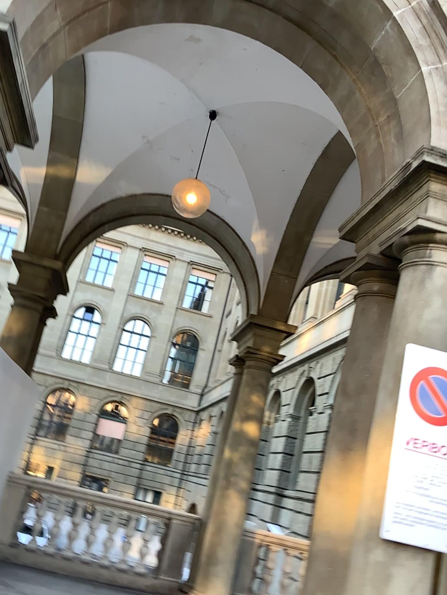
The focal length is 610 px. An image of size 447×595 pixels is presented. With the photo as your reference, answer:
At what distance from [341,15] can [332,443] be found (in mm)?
2876

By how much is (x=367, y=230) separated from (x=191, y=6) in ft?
7.11

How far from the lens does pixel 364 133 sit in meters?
4.59

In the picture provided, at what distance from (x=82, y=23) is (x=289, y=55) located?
1.64m

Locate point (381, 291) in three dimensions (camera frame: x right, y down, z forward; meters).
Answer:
(1.03, -0.04, 4.01)

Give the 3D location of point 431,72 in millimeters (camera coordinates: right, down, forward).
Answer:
(1272, -1381, 3823)

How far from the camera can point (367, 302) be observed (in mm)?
4000

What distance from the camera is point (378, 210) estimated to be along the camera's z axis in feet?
13.5

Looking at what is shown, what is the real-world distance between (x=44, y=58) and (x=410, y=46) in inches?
96.0

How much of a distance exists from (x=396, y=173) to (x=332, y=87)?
1305 millimetres

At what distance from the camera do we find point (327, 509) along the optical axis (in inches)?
150

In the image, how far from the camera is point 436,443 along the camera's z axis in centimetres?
321

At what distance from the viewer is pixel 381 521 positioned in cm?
307

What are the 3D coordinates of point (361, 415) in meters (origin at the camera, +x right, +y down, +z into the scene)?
(0.84, 0.72, 3.74)

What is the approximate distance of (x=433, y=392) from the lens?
3.27 metres

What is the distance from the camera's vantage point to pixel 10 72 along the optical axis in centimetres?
364

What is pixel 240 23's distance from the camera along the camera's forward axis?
15.8 ft
